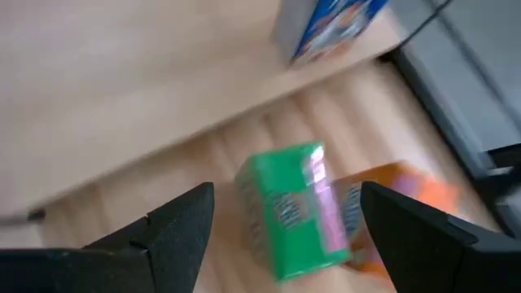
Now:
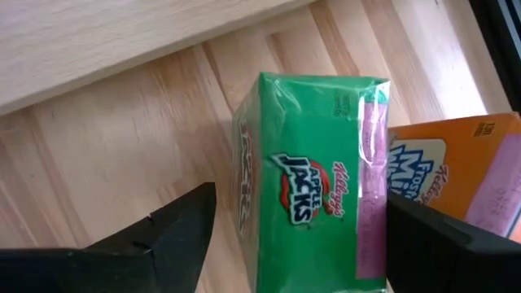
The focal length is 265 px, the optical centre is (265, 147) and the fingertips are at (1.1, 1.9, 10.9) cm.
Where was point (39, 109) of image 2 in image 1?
[102, 185]
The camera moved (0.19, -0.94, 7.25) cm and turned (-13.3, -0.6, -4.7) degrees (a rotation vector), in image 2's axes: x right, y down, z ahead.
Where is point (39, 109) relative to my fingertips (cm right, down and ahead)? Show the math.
Match in image 1: (102, 185)
Lens distortion: small
Corrected for the turn = (102, 185) rotated by (13.3, 0.6, 4.7) degrees = (106, 110)
Disparity in x = 106 - 39 = 67 px
Pixels from centre = 106 - 265 = -159 px
Depth = (focal length × move right - pixels from centre × move ahead) / disparity = (265 × 0.19 - (-159) × 7.25) / 67 = (50.35 - (-1152.75)) / 67 = 1203.1 / 67 = 18.0 cm
Right of the camera ≈ -15.6 cm
Down from the camera ≈ -2.6 cm
Offset = (right, down, depth) - fingertips = (-15.6, -2.6, 18.0) - (1.1, 1.9, 10.9) = (-16.7, -4.5, 7.1) cm
Would closing now pinch that exact spot? no
